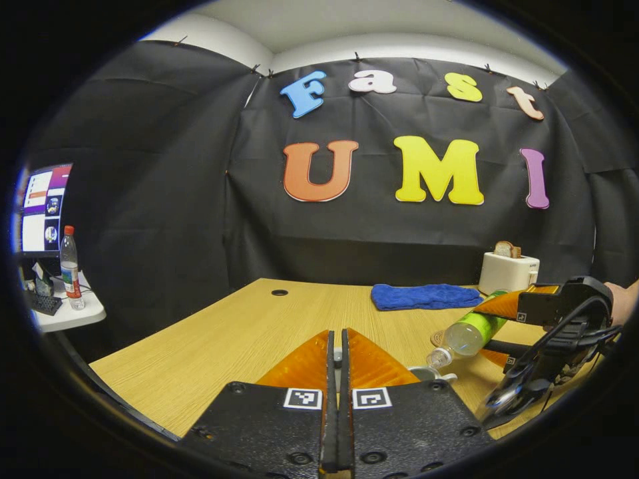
the spot at pixel (383,306) vs the spot at pixel (259,134) closest:
spot at pixel (383,306)
camera depth of the spot at pixel (287,112) (centimetres):
89.4
depth to the spot at pixel (374,142) (centimetres):
77.0
closer one (the spot at pixel (379,94), the spot at pixel (504,167)):
spot at pixel (504,167)
the spot at pixel (454,106) depth from viewpoint (centimetres):
64.1
distance between the spot at pixel (374,142) and the spot at pixel (379,94) (centimetres):
34.1
